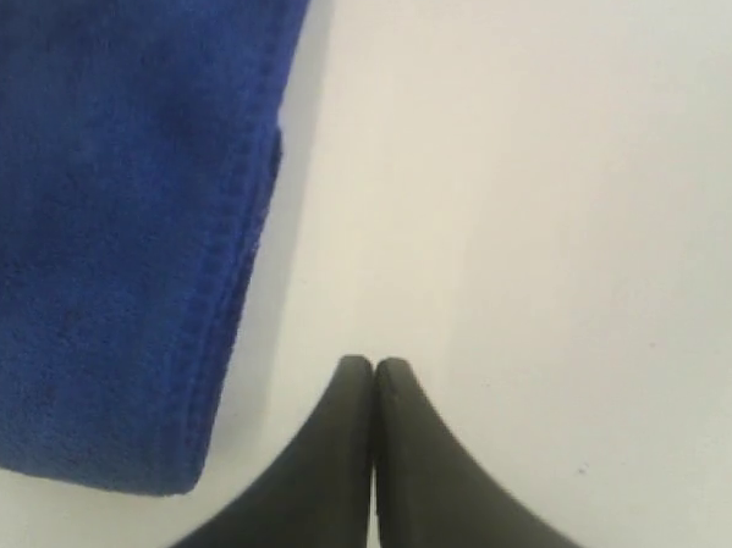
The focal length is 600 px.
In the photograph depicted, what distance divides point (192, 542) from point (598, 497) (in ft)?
0.47

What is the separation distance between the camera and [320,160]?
155 mm

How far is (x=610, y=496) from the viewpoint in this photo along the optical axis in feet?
0.57

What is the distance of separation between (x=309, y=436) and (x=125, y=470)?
0.09 m

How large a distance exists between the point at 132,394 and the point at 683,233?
14.5 cm

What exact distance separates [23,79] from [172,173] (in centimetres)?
4.0

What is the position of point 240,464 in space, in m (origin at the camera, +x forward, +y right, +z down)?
(0.170, -0.035, 0.053)

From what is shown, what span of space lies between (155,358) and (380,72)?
0.09 m

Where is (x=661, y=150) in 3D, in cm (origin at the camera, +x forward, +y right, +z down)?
(15.5, 7.6, -3.2)

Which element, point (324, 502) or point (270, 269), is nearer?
point (324, 502)

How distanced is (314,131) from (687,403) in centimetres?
12.6

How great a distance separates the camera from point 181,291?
144 millimetres

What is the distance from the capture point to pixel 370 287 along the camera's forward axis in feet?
0.53

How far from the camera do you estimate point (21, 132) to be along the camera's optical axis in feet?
0.46

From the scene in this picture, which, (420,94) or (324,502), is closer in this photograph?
(324,502)

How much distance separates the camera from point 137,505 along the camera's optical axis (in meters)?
0.17

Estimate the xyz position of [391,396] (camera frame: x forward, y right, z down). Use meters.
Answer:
(0.099, 0.004, 0.020)

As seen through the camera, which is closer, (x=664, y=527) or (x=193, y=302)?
(x=193, y=302)

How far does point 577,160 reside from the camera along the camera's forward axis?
0.509 feet

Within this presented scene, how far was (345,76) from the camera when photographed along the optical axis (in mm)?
150

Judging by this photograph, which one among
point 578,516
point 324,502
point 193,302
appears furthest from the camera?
point 578,516

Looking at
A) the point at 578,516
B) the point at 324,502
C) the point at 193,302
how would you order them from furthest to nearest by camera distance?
the point at 578,516 > the point at 193,302 > the point at 324,502

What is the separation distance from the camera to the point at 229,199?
143 mm
